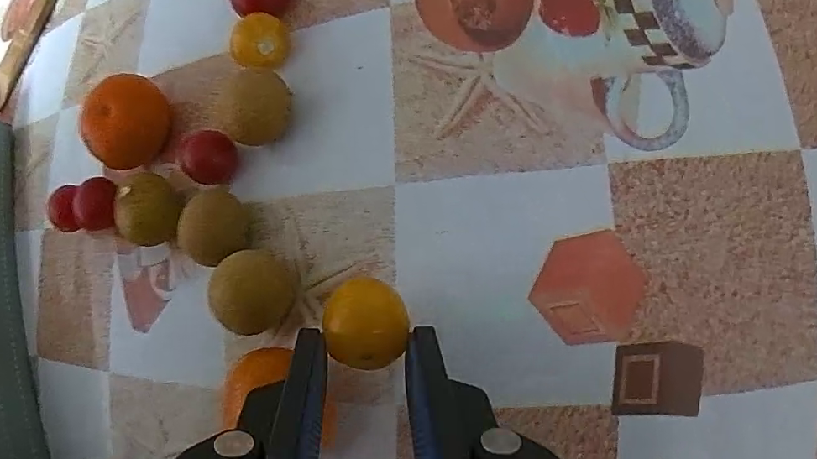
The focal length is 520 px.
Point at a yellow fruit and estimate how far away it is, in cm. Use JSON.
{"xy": [363, 315], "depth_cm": 11.7}
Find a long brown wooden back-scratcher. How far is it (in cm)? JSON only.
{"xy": [4, 80], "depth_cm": 28.0}
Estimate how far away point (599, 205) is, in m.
0.132
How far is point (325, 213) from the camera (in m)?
0.166
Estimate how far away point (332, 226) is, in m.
0.164
